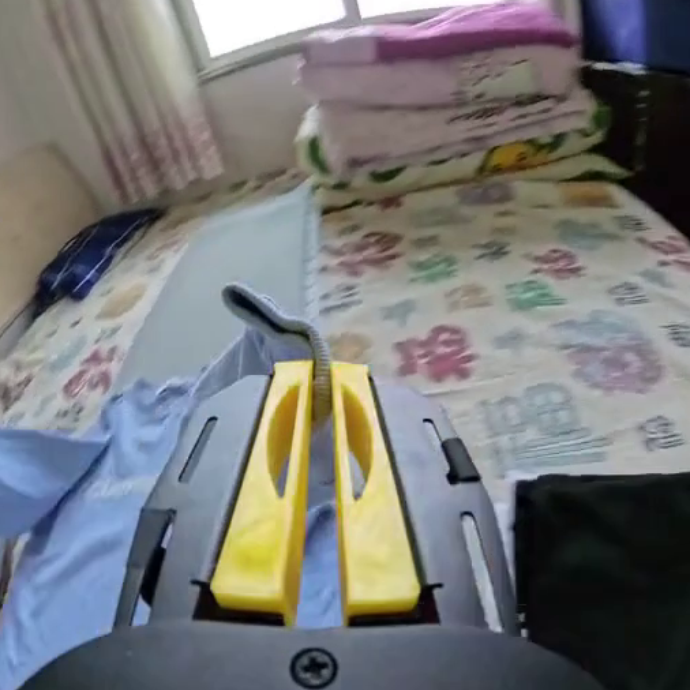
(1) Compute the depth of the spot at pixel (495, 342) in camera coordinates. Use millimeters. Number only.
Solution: 692
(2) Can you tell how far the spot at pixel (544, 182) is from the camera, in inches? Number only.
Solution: 44.0
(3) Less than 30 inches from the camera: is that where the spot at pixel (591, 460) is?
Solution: Yes
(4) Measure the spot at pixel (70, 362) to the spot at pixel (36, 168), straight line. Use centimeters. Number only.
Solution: 144.4
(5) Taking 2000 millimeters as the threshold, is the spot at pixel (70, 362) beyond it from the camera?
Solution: No
